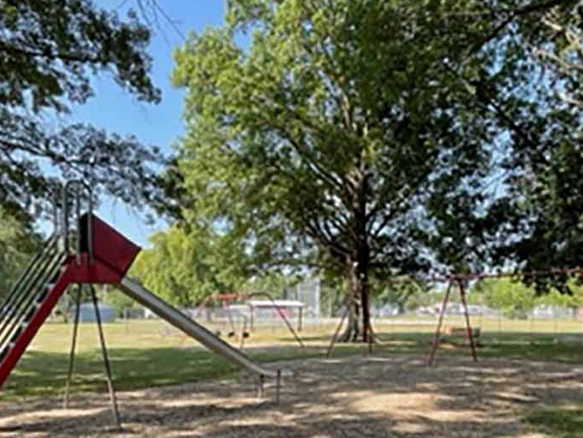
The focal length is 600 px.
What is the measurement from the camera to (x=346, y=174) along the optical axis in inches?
881

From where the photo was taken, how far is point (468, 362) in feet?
47.6

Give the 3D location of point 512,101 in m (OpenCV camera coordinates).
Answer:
(5.71, -2.89, 16.44)

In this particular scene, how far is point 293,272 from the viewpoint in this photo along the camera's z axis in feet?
81.8

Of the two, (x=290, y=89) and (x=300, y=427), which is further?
(x=290, y=89)

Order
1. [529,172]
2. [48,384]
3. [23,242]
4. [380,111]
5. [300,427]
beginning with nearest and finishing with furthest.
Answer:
[300,427]
[48,384]
[23,242]
[529,172]
[380,111]

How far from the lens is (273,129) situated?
21.5 m

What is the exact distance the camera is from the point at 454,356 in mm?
16257

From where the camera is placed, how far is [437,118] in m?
17.1

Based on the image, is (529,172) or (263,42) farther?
(263,42)

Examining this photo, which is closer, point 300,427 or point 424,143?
point 300,427

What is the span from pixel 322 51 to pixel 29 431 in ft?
56.7

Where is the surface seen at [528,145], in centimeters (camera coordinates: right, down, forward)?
(618, -178, 1639)

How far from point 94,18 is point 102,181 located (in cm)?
275

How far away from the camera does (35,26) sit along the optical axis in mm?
10583

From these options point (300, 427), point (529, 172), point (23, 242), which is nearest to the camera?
point (300, 427)

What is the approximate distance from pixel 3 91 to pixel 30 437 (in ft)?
25.0

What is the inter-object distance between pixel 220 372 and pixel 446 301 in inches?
268

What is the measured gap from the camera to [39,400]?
8.56m

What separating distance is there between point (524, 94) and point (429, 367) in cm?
781

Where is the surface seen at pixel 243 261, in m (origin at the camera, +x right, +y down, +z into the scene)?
(-1.94, 1.85, 24.13)

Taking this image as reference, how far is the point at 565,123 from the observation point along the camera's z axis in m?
16.2

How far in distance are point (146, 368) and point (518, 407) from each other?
8.61 metres
